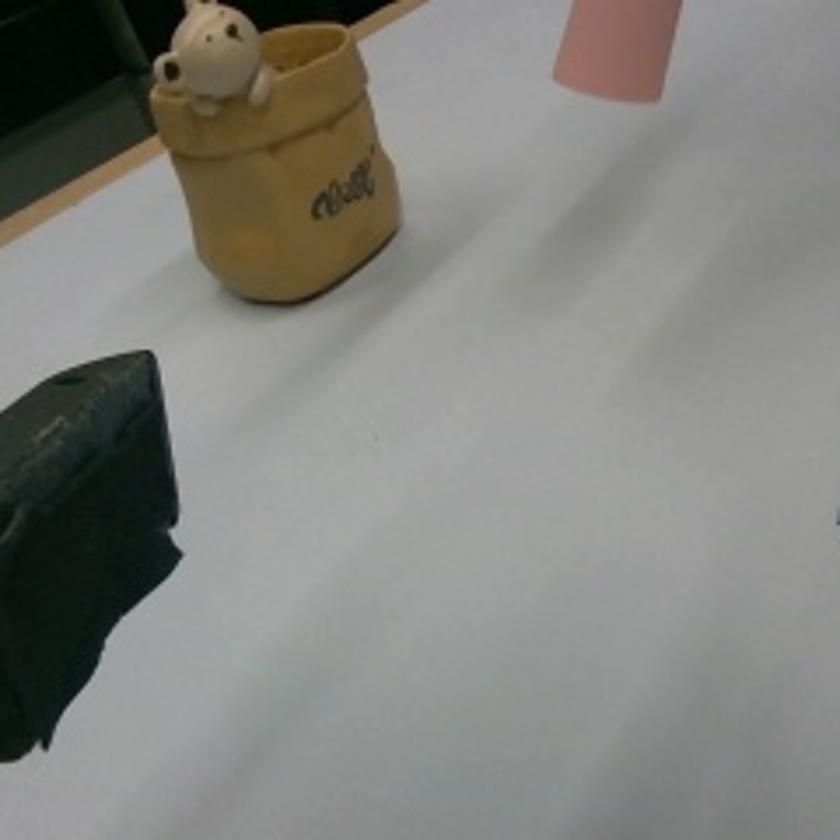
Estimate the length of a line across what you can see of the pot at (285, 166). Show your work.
True size ≈ 7.5 cm
Edges: (175, 173), (371, 109)
Apparent size = √((371 - 175)² + (173 - 109)²) = 206 px
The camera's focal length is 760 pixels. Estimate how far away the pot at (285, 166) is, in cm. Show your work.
Distance = focal length × true size / apparent size = 760 × 7.5 / 206 = 27.7 cm
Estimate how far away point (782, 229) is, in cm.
26.8
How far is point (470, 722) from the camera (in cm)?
15.8
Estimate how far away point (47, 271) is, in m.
0.37
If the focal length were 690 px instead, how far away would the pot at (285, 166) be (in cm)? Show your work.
Distance = focal length × true size / apparent size = 690 × 7.5 / 206 = 25.1 cm
